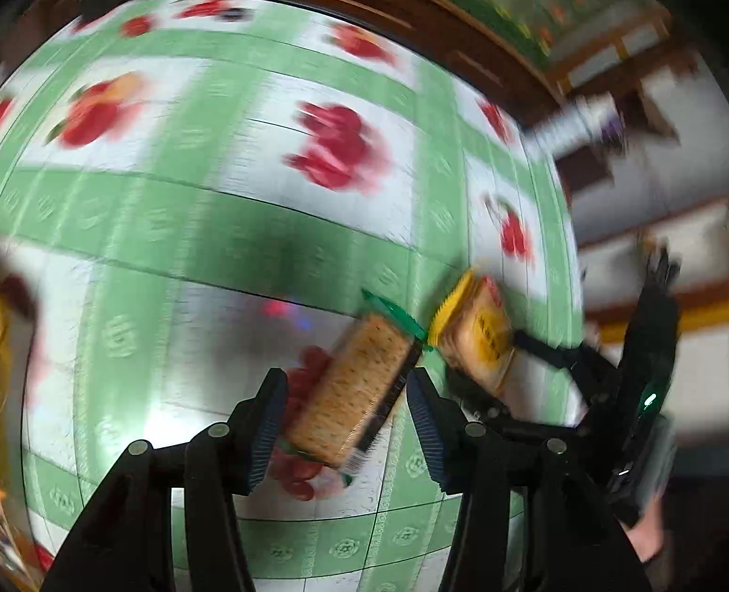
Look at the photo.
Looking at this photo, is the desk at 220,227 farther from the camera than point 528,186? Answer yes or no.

no

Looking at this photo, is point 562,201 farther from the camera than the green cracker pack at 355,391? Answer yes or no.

yes

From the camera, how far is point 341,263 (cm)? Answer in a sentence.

Point 341,263 appears at a camera distance of 16.9 centimetres.

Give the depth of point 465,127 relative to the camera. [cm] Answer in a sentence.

Relative to the camera, point 465,127 sits at a depth of 25.9 centimetres.

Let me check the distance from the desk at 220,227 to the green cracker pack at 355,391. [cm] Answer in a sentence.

The estimated distance from the green cracker pack at 355,391 to the desk at 220,227 is 11.5 centimetres.

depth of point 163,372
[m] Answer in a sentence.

Measured from the camera, point 163,372 is 0.116 metres away.

